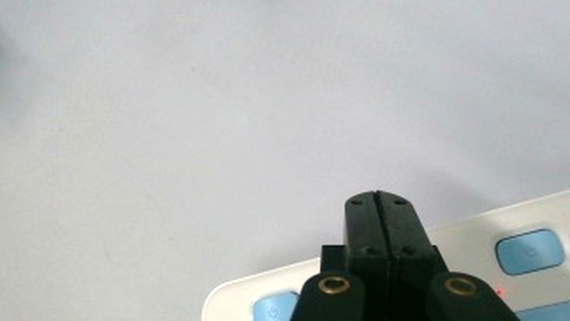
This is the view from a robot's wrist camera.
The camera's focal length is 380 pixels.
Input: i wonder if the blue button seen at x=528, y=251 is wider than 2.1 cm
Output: No.
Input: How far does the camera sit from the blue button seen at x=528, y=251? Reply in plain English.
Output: The depth of the blue button seen at x=528, y=251 is 11.0 cm.
